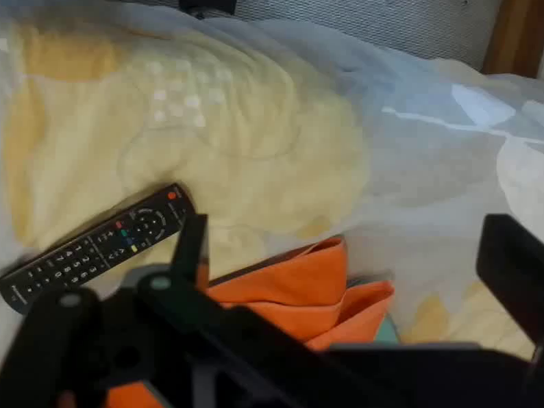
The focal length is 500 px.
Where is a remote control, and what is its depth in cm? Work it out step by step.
Position in the image: (140, 226)
Endpoints: (4, 299), (190, 199)
Size in the image = sqrt((190 - 4)**2 + (299 - 199)**2) = 211 px
Real size ~ 21.4 cm
Distance from the camera = focal length * real size / size in the image = 500 * 21.4 / 211 = 50.7 cm
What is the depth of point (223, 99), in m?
0.53
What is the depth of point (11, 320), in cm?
53.0
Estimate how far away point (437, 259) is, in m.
0.66
